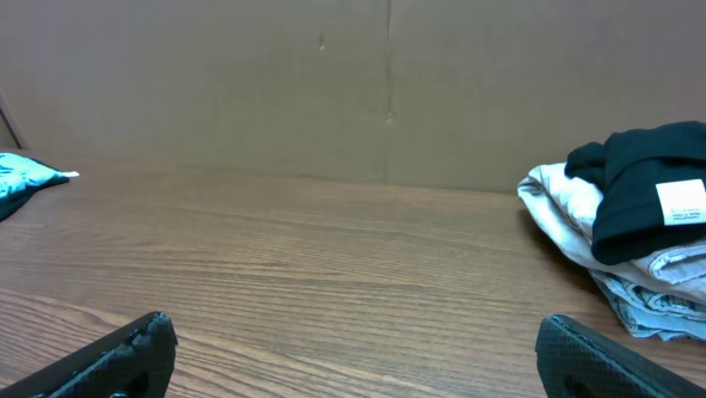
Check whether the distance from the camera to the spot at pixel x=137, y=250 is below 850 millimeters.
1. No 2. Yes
2. Yes
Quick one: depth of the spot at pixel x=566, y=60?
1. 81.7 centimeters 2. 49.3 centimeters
2. 49.3 centimeters
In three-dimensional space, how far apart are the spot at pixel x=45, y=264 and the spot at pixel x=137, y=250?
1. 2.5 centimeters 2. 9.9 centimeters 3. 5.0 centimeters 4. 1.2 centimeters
2. 9.9 centimeters
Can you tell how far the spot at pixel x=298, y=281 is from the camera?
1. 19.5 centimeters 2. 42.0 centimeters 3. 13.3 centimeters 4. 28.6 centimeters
2. 42.0 centimeters
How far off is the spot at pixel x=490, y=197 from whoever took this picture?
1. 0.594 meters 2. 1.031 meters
1. 0.594 meters
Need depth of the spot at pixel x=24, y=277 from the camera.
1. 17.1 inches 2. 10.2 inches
1. 17.1 inches
